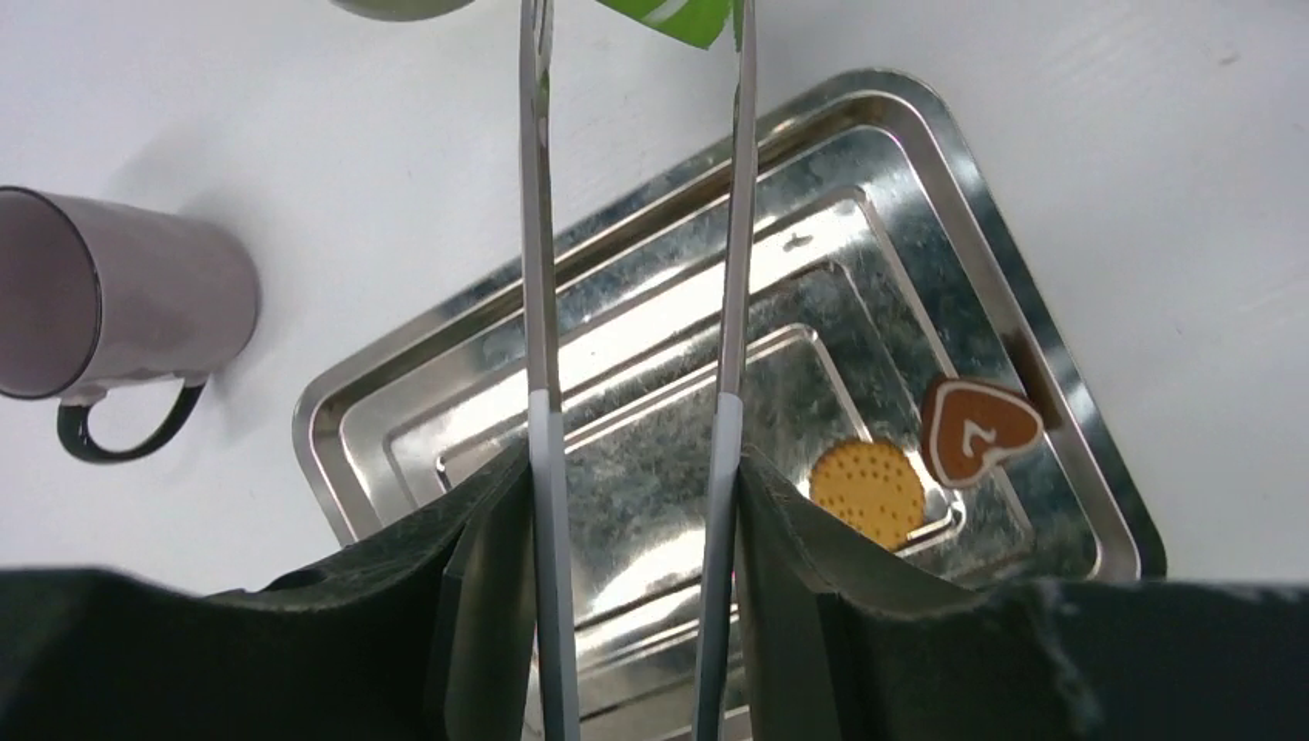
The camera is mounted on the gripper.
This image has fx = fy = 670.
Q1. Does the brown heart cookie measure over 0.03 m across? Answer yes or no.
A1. Yes

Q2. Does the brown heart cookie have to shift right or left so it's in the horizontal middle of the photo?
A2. Left

